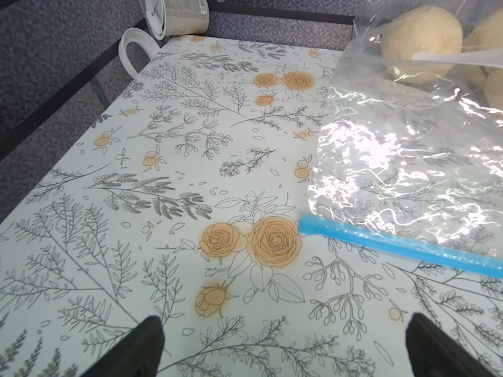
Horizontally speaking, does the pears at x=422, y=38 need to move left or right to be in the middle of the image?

Left

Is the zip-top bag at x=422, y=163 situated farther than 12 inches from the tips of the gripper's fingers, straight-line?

Nope

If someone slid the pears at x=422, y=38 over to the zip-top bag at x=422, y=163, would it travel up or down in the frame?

Down

